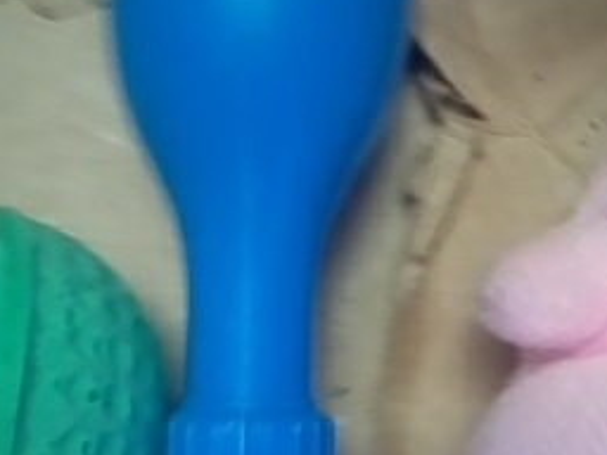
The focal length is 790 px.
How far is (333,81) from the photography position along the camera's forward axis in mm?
91

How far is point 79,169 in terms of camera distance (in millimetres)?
110

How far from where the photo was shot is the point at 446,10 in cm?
11.6

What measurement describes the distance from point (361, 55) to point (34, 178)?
0.157ft

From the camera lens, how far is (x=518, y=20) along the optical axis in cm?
11.6

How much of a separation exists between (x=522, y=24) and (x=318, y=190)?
0.154 ft

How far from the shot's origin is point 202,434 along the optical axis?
8.3 centimetres

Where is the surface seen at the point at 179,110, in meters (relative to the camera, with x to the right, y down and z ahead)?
(-0.014, -0.013, 0.091)

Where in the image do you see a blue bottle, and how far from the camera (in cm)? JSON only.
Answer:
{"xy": [264, 93], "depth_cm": 8.9}

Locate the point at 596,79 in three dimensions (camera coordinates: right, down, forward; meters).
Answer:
(0.043, -0.022, 0.115)

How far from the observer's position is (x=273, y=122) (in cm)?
8.9

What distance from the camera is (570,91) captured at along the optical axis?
114 millimetres

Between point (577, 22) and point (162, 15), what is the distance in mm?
62

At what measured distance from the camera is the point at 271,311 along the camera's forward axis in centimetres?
8.8

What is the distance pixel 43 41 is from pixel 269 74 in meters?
0.04
